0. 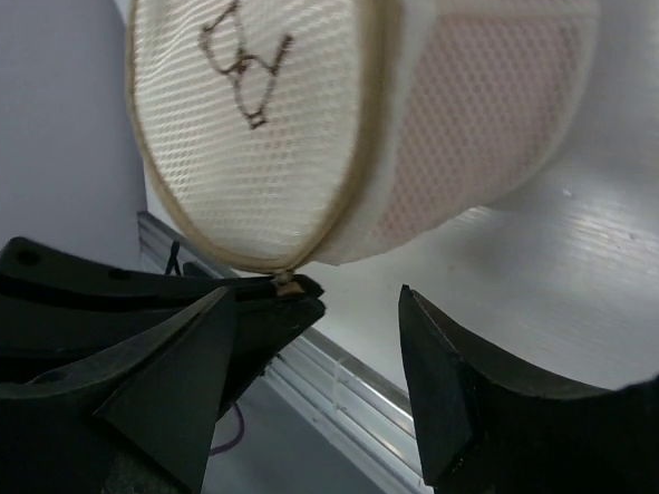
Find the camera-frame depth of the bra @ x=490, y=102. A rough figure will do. 14 cm
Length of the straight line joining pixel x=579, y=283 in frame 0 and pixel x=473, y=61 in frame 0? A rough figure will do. 14 cm
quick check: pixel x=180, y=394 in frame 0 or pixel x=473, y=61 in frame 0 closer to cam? pixel x=180, y=394 in frame 0
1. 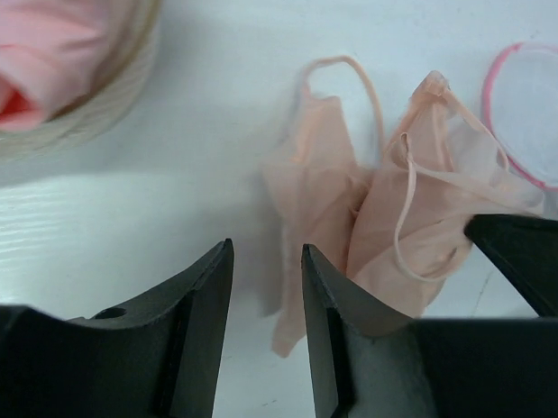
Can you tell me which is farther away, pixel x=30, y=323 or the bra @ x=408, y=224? the bra @ x=408, y=224
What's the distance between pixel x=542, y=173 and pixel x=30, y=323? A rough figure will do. 45 cm
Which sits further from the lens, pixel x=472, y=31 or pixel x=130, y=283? pixel x=472, y=31
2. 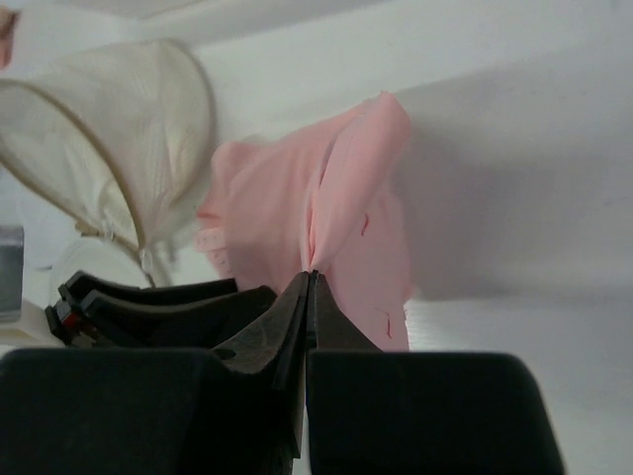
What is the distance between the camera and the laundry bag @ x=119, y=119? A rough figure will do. 28 cm
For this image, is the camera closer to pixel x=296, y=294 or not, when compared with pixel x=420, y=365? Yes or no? no
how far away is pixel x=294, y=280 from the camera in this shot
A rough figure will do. 13 cm
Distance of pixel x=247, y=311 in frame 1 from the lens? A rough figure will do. 25 cm
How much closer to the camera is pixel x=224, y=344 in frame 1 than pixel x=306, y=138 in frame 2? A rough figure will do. 5 cm
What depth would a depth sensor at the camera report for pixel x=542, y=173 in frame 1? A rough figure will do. 37 cm
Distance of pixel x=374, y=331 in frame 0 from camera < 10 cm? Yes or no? no
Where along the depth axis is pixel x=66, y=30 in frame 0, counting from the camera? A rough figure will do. 59 cm
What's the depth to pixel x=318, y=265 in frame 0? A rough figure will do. 38 cm
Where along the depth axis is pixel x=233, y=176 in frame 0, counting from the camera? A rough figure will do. 18 cm
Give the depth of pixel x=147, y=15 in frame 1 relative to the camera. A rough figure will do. 14 cm
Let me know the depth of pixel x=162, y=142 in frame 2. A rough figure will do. 31 cm
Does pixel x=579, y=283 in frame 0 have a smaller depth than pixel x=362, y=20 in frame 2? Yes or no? yes
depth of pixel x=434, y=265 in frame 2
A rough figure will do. 28 cm
